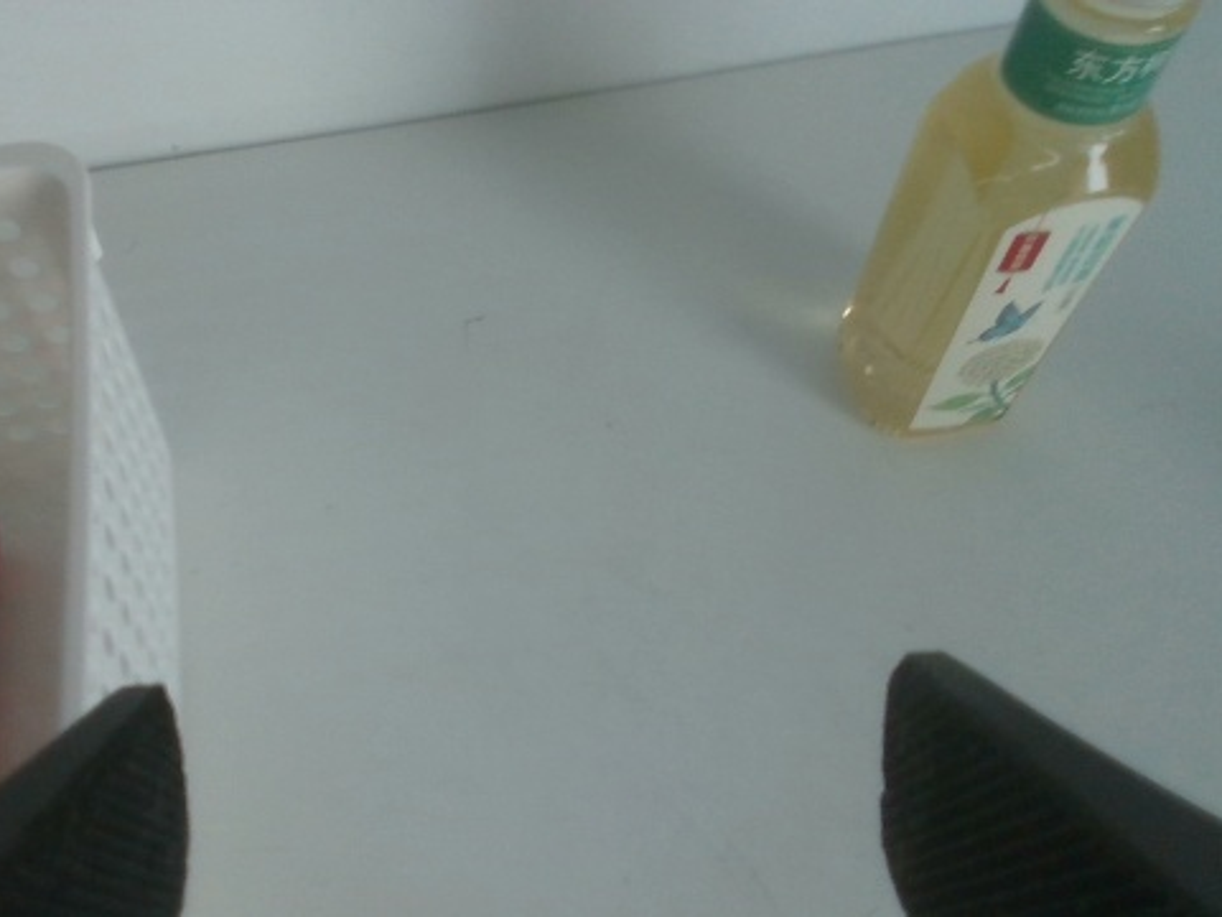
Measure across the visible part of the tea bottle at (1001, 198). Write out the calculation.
Actual size ≈ 6.7 cm
Opposite edges: (908, 160), (1118, 246)
Size in the image = sqrt((1118 - 908)^2 + (246 - 160)^2) = 227 px
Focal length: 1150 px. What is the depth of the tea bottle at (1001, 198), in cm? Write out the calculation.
Distance = focal length * actual size / size in the image = 1150 * 6.7 / 227 = 33.9 cm
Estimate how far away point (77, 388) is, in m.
0.28
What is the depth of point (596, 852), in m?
0.35
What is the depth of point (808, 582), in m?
0.40
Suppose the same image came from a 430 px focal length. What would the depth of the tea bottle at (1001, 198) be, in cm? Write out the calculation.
Distance = focal length * actual size / size in the image = 430 * 6.7 / 227 = 12.7 cm
